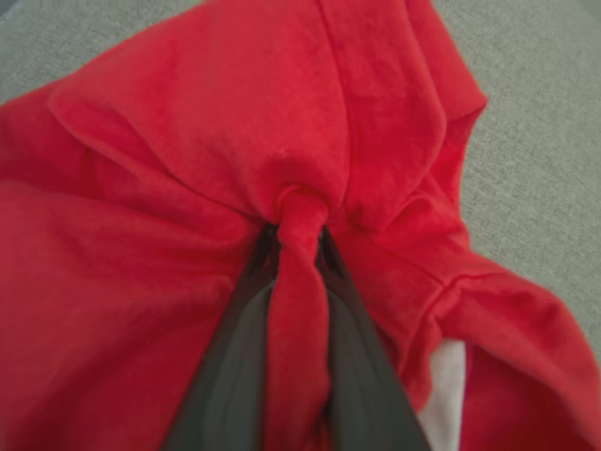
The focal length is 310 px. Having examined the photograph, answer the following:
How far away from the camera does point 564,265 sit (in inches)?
4.22

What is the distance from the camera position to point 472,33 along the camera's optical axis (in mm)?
107

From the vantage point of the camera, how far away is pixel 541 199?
10.7cm

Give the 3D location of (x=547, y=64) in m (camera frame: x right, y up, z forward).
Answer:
(0.093, 0.060, 0.113)

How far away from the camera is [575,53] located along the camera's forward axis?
0.117 meters

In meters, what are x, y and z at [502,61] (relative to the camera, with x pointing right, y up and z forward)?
(0.072, 0.059, 0.108)

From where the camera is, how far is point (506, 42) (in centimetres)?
10.9

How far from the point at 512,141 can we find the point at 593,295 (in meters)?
0.062

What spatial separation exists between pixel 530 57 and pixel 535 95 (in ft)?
0.048

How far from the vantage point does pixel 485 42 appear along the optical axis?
0.351 ft

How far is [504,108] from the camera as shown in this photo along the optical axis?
0.107 meters

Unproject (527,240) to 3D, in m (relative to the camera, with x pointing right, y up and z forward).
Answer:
(0.076, -0.005, 0.104)

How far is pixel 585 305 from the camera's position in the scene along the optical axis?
0.110 meters

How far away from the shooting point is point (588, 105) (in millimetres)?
116

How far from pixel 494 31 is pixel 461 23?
0.042ft
